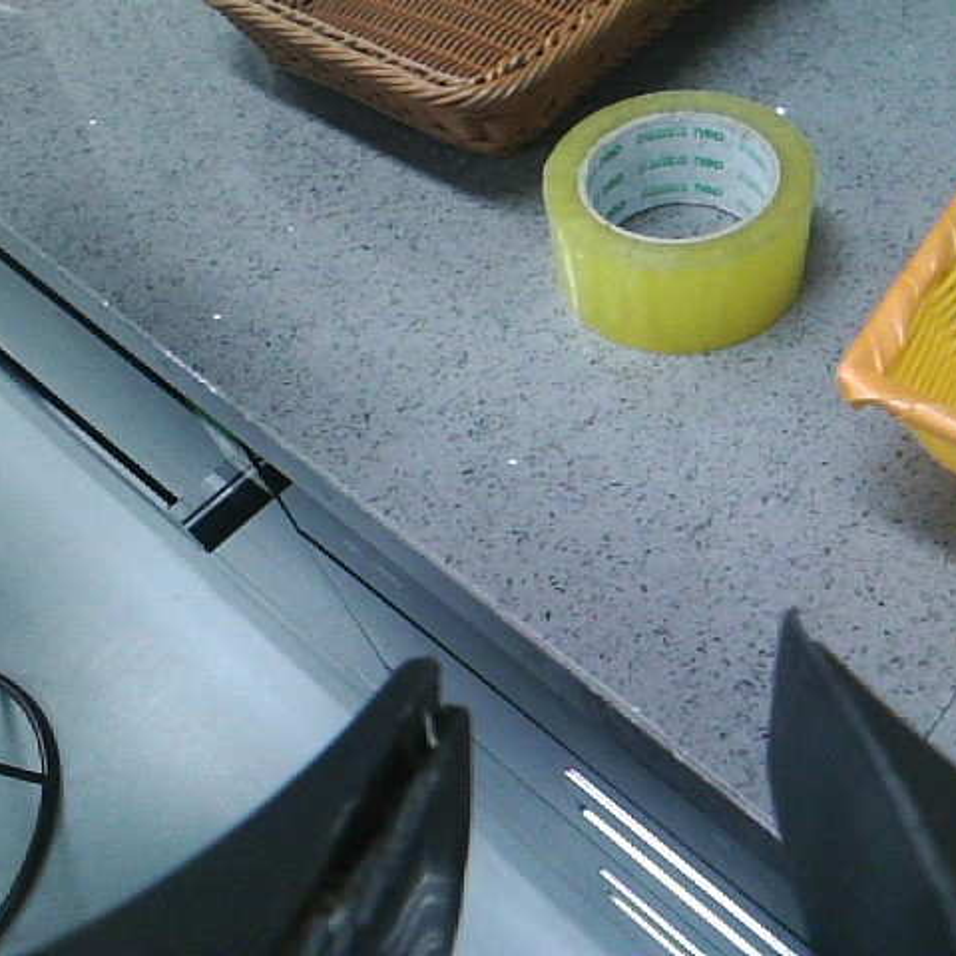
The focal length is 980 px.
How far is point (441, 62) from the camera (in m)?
0.518
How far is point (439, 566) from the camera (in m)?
0.358
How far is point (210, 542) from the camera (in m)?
0.670
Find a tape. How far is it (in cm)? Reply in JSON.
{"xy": [700, 293], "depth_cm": 38.1}
